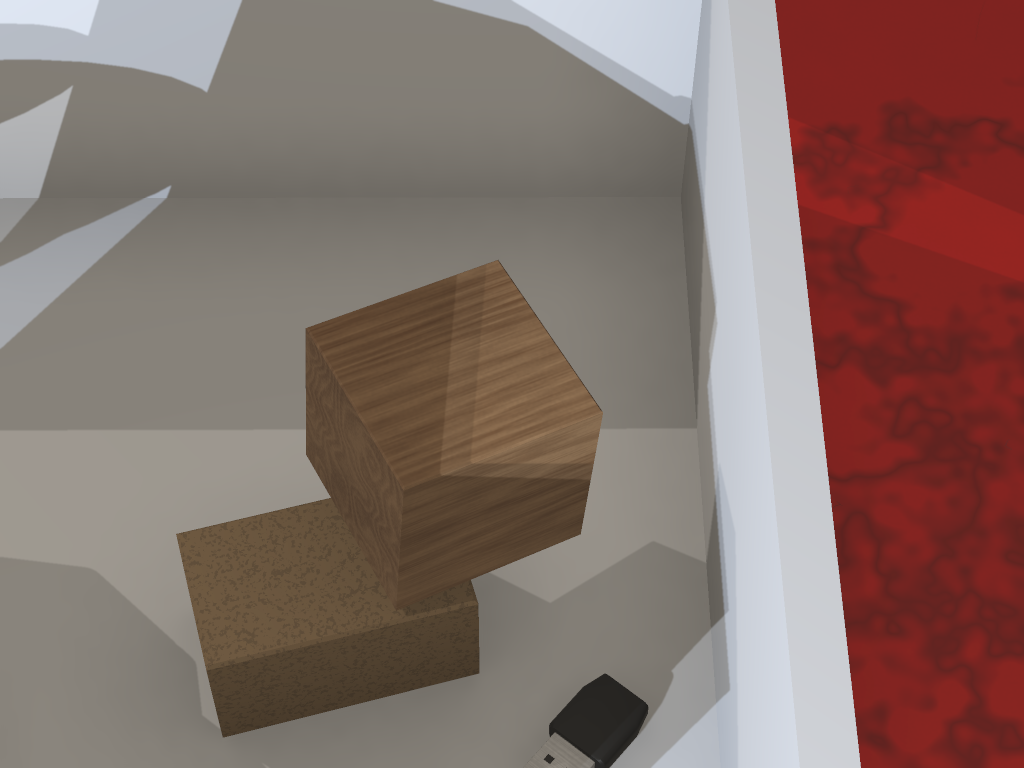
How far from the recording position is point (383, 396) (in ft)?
1.454

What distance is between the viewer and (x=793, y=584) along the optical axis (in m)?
0.379

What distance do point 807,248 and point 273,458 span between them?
16.0 centimetres

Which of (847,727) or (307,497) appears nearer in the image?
(847,727)

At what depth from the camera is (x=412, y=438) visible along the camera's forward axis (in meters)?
0.437

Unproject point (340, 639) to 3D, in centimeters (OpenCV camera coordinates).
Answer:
(-3.8, 5.7, 46.6)

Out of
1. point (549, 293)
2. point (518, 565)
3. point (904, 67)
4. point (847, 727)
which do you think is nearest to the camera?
point (847, 727)

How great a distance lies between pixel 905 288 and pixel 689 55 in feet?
0.298

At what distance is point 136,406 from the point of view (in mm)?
544

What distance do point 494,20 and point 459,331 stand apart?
0.360 feet

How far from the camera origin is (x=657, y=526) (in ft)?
1.717

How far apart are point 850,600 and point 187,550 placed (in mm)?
163

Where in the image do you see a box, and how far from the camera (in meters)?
(312,620), 0.467 meters

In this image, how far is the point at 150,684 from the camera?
49.7 centimetres

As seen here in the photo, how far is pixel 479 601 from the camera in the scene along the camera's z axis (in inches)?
20.10

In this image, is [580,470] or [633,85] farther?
[633,85]

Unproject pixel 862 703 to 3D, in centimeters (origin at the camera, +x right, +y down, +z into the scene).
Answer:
(8.4, 7.6, 49.8)

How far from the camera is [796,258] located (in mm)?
423
